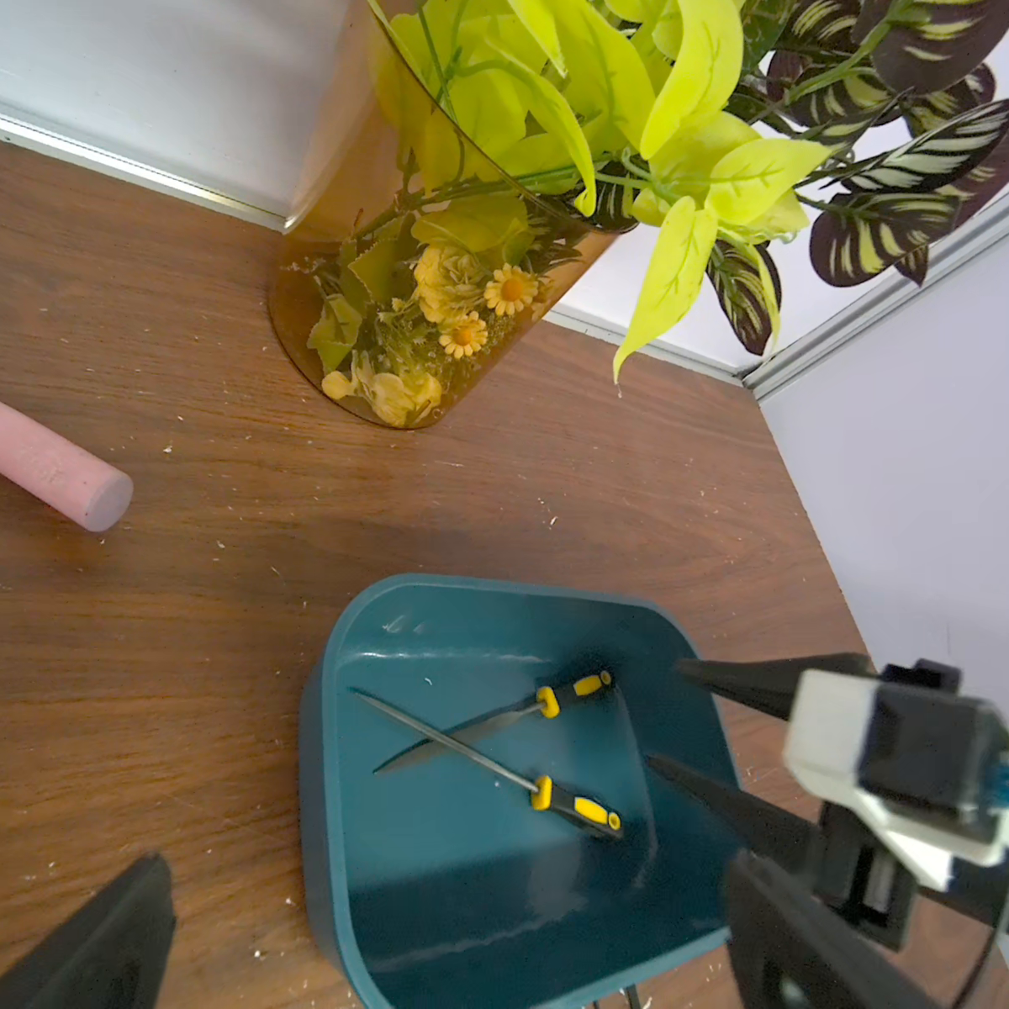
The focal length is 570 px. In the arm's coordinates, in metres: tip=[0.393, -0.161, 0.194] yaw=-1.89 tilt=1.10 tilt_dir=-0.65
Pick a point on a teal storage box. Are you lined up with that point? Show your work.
Teal storage box: at (471, 905)
Going straight down, the gripper lands at: (205, 894)
Gap right in the picture ~ 0.126 m
Gap up in the picture ~ -0.004 m
Picture right, in the arm's axes = (cos(yaw), sin(yaw)) = (cos(-1.89), sin(-1.89)) = (-0.314, -0.949)
Picture up, in the arm's axes = (-sin(yaw), cos(yaw)) = (0.949, -0.314)
Move = gap right * picture right + gap up * picture up = 0.126 * (-0.314, -0.949) + (-0.004) * (0.949, -0.314) = (-0.043, -0.118) m
New position = tip + move = (0.393, -0.161) + (-0.043, -0.118) = (0.350, -0.279) m
Length of the move = sqrt((-0.043)**2 + (-0.118)**2) = 0.126 m
Lined up (within 0.02 m)? 0.126 >= 0.02, so no
